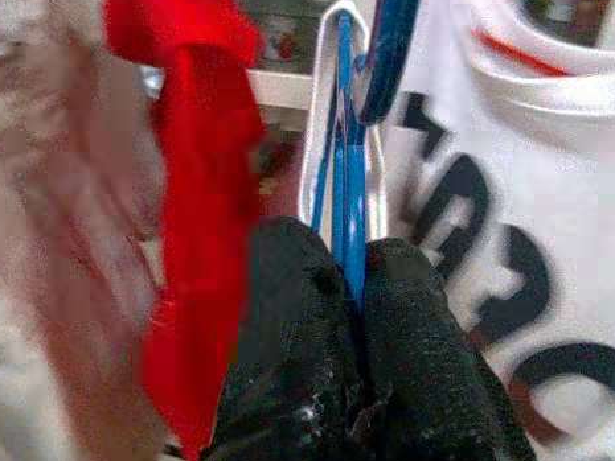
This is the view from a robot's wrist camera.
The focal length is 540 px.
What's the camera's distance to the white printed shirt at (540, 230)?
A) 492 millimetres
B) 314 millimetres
B) 314 millimetres
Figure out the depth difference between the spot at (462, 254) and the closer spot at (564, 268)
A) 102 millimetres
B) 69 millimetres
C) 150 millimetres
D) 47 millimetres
D) 47 millimetres
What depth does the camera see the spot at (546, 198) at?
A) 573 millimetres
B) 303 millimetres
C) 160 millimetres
B) 303 millimetres
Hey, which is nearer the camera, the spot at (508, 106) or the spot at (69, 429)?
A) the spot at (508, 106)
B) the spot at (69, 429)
A) the spot at (508, 106)
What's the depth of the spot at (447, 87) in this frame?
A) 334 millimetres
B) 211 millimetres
A) 334 millimetres
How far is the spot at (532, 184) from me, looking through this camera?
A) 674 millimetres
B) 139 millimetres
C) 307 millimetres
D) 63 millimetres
C) 307 millimetres
